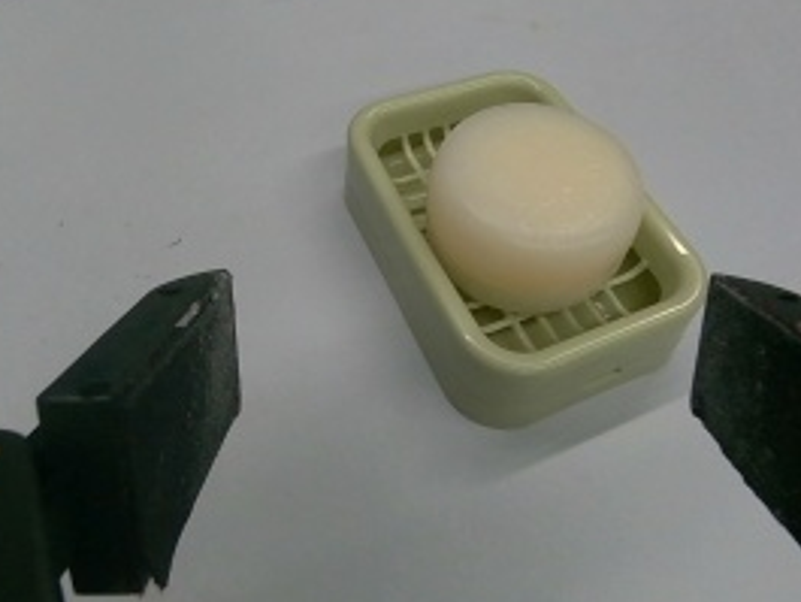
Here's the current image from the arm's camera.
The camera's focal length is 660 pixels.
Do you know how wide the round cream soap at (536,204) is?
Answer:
2.5 inches
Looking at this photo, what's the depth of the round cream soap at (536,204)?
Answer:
7.5 inches
